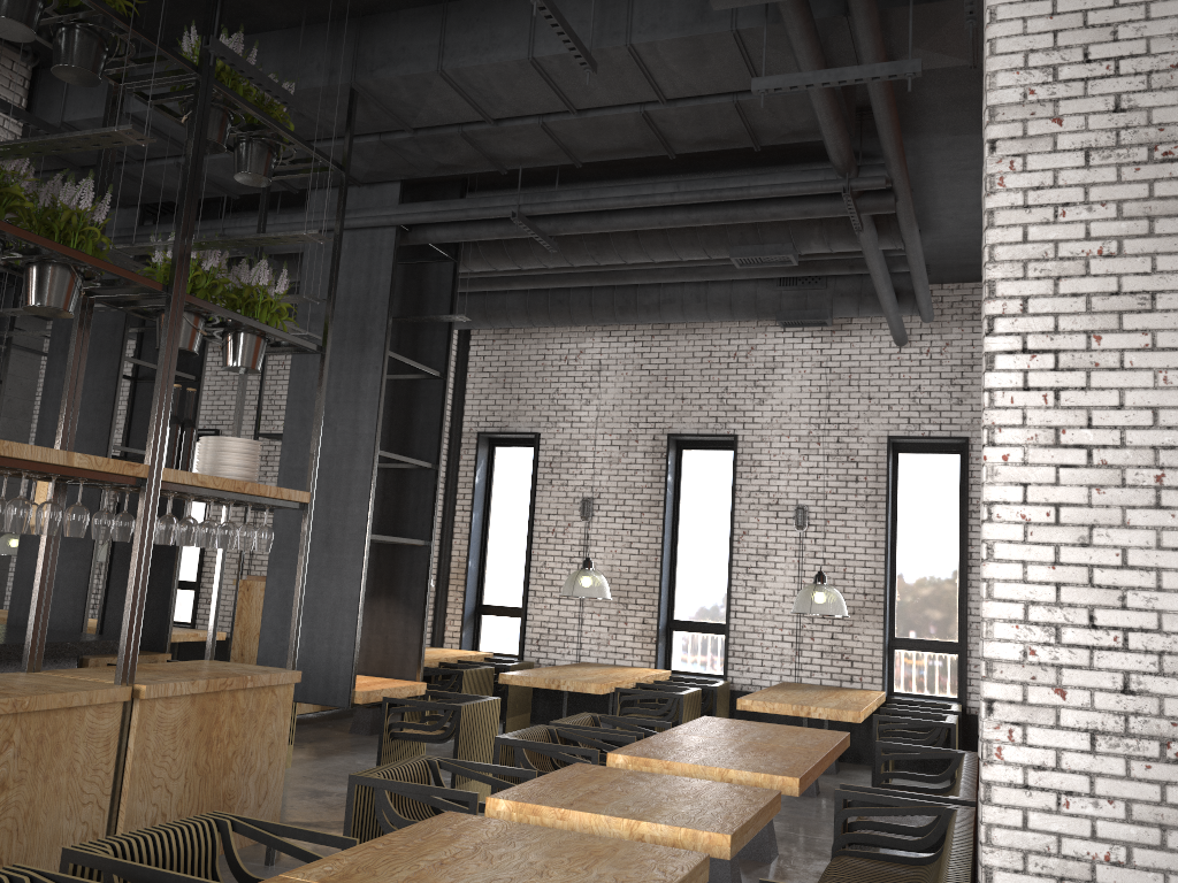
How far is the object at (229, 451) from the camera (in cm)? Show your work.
Endpoints: (197, 450), (260, 449)
True size ~ 35.0 cm
Size in pixels = sqrt((260 - 197)**2 + (450 - 449)**2) = 63 px
Focal length ~ 1020 px
Depth = focal length * true size / size in pixels = 1020 * 35.0 / 63 = 566.7 cm
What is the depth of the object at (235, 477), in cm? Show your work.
Endpoints: (194, 474), (256, 472)
True size ~ 34.5 cm
Size in pixels = sqrt((256 - 194)**2 + (474 - 472)**2) = 62 px
Depth = focal length * true size / size in pixels = 1020 * 34.5 / 62 = 567.6 cm
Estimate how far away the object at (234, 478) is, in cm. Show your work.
Endpoints: (216, 477), (256, 479)
True size ~ 22.1 cm
Size in pixels = sqrt((256 - 216)**2 + (479 - 477)**2) = 40 px
Depth = focal length * true size / size in pixels = 1020 * 22.1 / 40 = 563.5 cm
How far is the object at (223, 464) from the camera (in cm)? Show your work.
Endpoints: (195, 464), (259, 462)
True size ~ 35.8 cm
Size in pixels = sqrt((259 - 195)**2 + (464 - 462)**2) = 64 px
Depth = focal length * true size / size in pixels = 1020 * 35.8 / 64 = 570.6 cm
